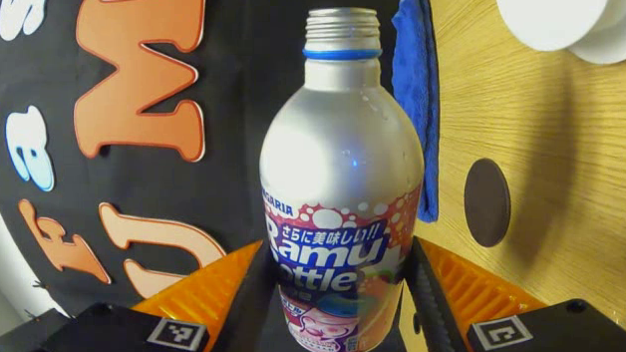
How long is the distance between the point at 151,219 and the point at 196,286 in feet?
1.940

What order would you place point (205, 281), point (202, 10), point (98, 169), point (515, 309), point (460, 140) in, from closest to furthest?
1. point (515, 309)
2. point (205, 281)
3. point (460, 140)
4. point (202, 10)
5. point (98, 169)

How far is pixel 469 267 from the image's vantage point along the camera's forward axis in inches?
4.37

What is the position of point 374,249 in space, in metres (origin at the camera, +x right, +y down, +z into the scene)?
(0.020, 0.029, 0.105)

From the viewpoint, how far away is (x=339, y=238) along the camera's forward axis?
101mm

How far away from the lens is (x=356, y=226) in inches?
3.86

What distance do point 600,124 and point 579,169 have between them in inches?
1.39

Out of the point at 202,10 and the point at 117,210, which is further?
the point at 117,210

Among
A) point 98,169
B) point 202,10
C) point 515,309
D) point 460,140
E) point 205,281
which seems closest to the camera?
point 515,309

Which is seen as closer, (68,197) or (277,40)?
(277,40)

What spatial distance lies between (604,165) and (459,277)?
0.113 meters

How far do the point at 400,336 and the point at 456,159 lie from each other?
58.8cm

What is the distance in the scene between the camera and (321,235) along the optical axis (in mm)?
101

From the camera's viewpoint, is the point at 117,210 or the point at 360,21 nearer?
the point at 360,21

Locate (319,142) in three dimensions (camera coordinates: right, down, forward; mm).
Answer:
(2, -11, 94)

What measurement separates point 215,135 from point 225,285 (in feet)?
1.544

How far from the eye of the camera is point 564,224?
15.8 cm

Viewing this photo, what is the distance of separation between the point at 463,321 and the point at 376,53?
10.0 cm

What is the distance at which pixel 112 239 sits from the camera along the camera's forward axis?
0.661 m

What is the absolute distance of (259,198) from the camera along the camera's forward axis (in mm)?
580

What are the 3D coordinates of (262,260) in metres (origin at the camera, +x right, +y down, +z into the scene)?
(-0.021, 0.041, 0.130)

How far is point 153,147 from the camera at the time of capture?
0.554m

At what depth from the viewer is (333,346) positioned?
13.6 cm
